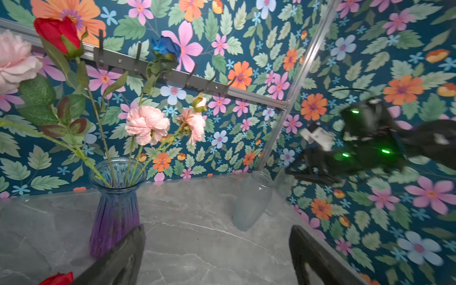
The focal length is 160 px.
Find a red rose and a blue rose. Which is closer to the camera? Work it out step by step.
Red rose: pixel (51, 29), depth ≈ 25.7 cm
Blue rose: pixel (165, 46), depth ≈ 35.4 cm
Depths: 25.7 < 35.4
Answer: red rose
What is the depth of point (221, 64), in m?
0.570
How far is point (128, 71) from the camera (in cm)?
44.8
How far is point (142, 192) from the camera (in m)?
0.573
